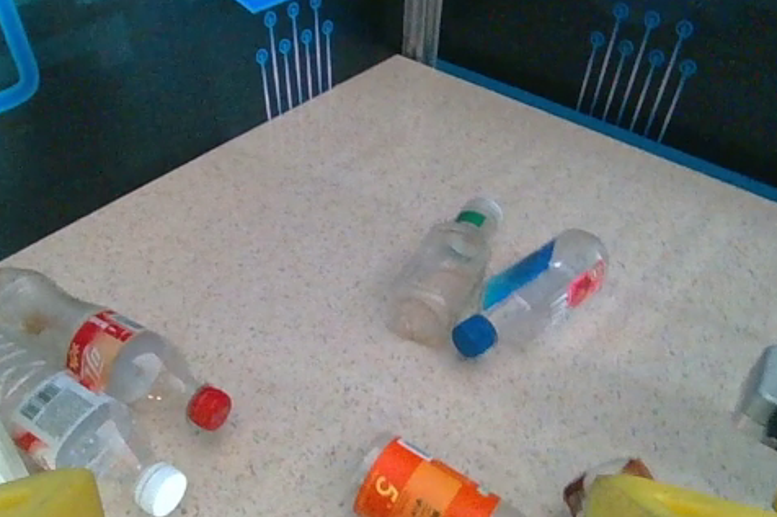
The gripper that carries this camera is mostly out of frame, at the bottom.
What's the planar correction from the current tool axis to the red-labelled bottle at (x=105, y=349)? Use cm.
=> The gripper should go 17.5 cm left and 19.1 cm down.
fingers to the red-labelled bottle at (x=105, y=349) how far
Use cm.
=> roughly 41.5 cm
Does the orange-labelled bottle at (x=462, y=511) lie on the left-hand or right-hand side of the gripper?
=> Right for the orange-labelled bottle at (x=462, y=511).
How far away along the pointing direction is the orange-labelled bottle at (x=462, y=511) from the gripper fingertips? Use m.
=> It's 0.204 m.
